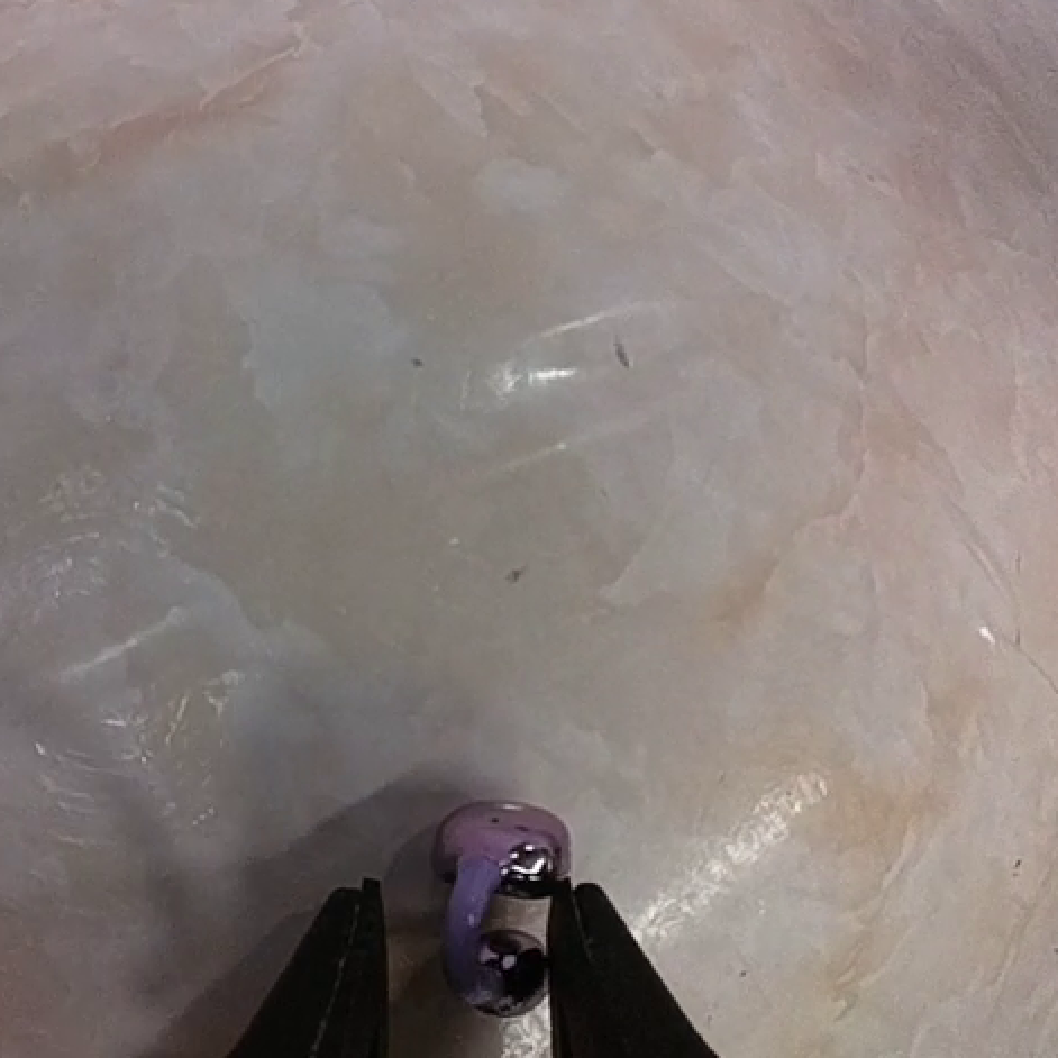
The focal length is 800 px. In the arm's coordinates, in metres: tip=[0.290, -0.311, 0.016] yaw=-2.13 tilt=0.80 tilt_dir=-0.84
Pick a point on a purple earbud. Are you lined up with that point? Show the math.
Purple earbud: pixel (495, 847)
Spot straight below the gripper: (466, 917)
Error right in the image ≈ 0.002 m
Error up in the image ≈ 0.010 m
Image right, in the arm's axes = (cos(yaw), sin(yaw)) = (cos(-2.13), sin(-2.13)) = (-0.531, -0.848)
Image up, in the arm's axes = (-sin(yaw), cos(yaw)) = (0.848, -0.531)
Move = error right × image right + error up × image up = 0.002 × (-0.531, -0.848) + 0.010 × (0.848, -0.531) = (0.007, -0.007) m
Target = tip + move = (0.290, -0.311) + (0.007, -0.007) = (0.297, -0.318) m
Distance to move = √(0.007² + (-0.007)²) = 0.010 m
Lined up (within 0.02 m)? 0.010 < 0.02, so yes
